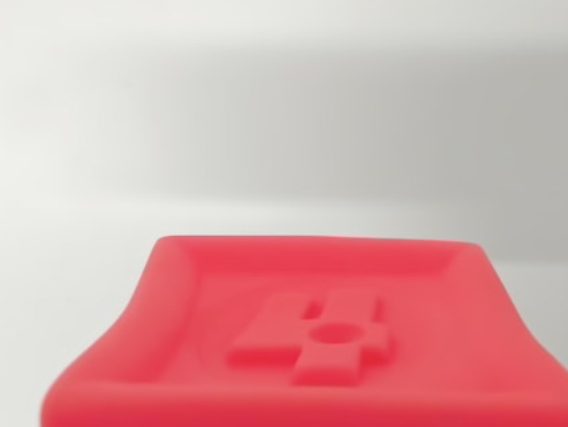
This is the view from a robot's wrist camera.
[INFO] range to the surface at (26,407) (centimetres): 24.9
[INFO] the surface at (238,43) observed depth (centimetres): 21.3
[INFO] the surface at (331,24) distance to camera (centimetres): 21.0
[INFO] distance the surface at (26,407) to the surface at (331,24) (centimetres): 17.0
